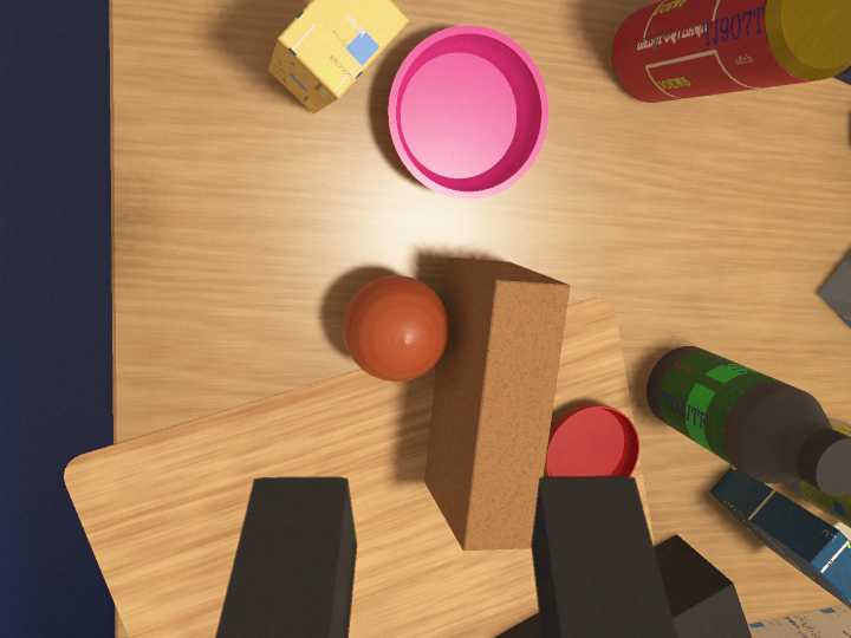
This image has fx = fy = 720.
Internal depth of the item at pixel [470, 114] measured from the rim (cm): 2.0 cm
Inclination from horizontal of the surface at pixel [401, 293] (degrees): 53°
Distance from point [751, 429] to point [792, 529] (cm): 10.0 cm
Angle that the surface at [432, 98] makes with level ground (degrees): 0°
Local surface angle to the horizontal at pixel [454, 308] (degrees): 90°
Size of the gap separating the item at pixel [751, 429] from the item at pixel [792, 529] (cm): 4.6 cm
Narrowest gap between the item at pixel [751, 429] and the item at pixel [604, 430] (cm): 2.0 cm
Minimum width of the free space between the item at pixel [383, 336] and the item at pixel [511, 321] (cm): 0.5 cm
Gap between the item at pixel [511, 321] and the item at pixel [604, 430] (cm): 3.4 cm
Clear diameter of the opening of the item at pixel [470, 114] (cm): 7.9 cm
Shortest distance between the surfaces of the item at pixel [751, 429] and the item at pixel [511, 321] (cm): 10.5 cm
